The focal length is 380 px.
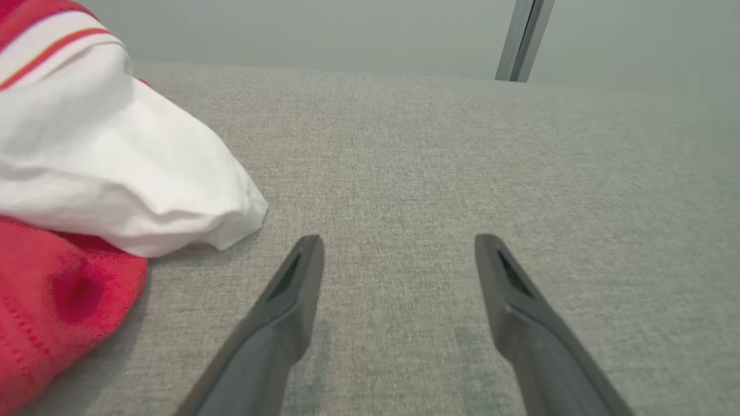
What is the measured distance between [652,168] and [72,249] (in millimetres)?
280

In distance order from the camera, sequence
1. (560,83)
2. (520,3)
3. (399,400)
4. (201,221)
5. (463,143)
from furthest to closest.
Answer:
(560,83), (520,3), (463,143), (201,221), (399,400)

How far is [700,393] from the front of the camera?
11.2cm

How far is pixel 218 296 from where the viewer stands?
134 mm

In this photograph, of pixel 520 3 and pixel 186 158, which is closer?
pixel 186 158

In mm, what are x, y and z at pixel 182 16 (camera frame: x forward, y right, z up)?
(562, -262, 270)

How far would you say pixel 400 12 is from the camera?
22.75 inches

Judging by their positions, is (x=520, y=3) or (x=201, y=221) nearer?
(x=201, y=221)

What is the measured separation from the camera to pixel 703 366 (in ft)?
0.390

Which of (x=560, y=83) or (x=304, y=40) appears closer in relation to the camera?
(x=304, y=40)

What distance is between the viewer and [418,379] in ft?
0.374

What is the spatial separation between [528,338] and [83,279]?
123mm

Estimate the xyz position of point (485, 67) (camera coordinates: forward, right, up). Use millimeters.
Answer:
(639, 196, 239)

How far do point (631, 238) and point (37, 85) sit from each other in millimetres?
240

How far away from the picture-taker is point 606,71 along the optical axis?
662 millimetres

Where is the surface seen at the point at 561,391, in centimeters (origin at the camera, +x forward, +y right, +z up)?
(5.9, 3.2, -3.0)

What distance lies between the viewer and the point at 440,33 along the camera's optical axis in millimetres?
601

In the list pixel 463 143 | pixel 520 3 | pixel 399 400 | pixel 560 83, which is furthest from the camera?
pixel 560 83

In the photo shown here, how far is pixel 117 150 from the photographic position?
0.441ft

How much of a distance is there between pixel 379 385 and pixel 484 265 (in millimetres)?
50

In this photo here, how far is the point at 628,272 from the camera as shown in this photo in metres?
0.150

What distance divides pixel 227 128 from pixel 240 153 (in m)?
0.031

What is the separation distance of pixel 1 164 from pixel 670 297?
22.8 cm
